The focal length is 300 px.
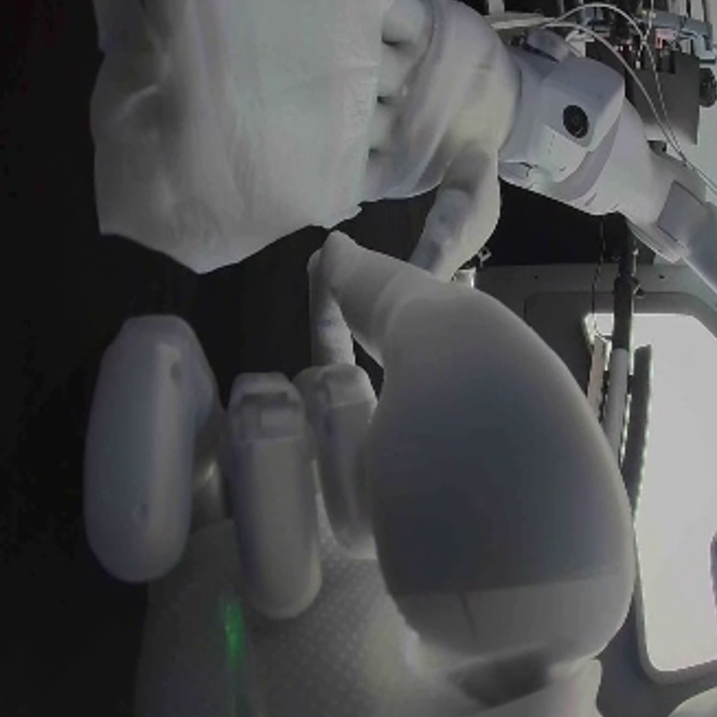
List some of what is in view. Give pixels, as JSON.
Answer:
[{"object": "crumpled mask", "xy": [235, 64]}]

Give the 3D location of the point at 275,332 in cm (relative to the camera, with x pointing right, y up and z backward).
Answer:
(-20.9, 5.2, -72.5)

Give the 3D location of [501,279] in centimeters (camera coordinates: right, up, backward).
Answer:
(135.2, 60.3, -255.5)

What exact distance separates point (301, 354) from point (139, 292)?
17.87 inches

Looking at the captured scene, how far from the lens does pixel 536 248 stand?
96.91 inches

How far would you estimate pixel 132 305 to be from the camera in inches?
16.29

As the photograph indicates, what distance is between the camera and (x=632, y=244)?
48.8 centimetres

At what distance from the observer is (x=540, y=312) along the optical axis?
2109 millimetres

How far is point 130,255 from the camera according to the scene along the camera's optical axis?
400 millimetres

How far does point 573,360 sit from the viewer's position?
67.38 inches

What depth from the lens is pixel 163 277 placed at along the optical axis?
1.517 feet

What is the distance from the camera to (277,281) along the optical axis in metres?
0.725

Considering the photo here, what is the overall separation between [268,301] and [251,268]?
0.080 metres
